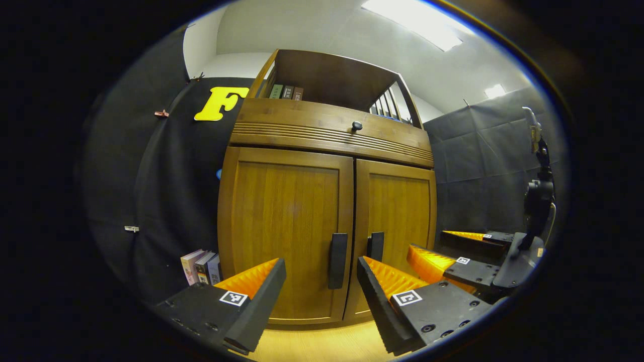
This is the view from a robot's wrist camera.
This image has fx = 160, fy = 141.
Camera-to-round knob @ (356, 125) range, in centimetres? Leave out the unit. 35.8
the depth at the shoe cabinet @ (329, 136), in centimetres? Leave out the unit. 35.9
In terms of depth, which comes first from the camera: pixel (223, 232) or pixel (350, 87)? pixel (223, 232)
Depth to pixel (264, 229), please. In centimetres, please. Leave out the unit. 29.7
